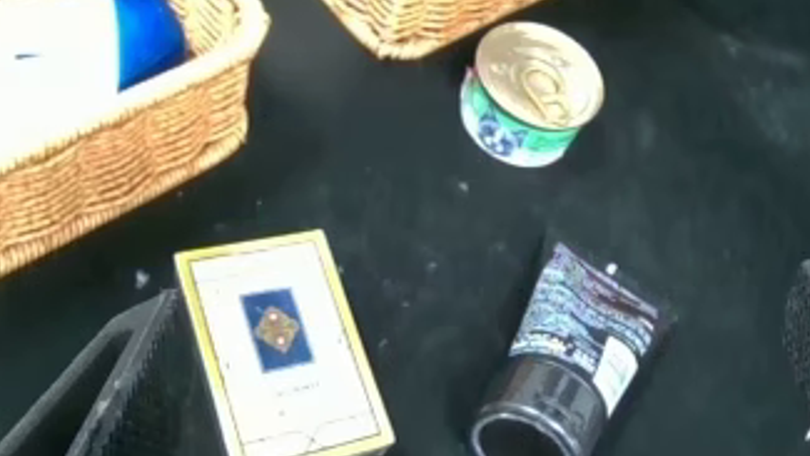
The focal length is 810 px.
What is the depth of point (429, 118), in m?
0.398
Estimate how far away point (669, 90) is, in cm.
45.6
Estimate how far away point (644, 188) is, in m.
0.417
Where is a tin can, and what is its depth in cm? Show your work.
Position in the image: (534, 83)
Opposite edges: (488, 152), (566, 36)
Apparent size = √((566 − 488)² + (152 − 36)²) = 140 px
True size ≈ 6.8 cm
Depth = focal length × true size ÷ apparent size = 810 × 6.8 ÷ 140 = 39.3 cm
